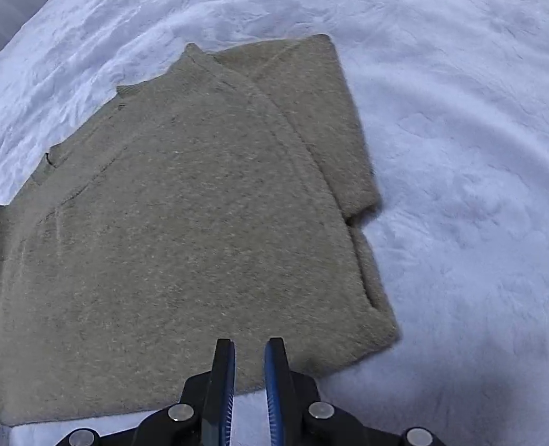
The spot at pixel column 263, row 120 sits 0.211 m from the camera.
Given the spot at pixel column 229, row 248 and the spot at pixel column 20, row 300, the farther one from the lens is the spot at pixel column 20, row 300.
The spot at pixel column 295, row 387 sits 0.088 m from the camera.
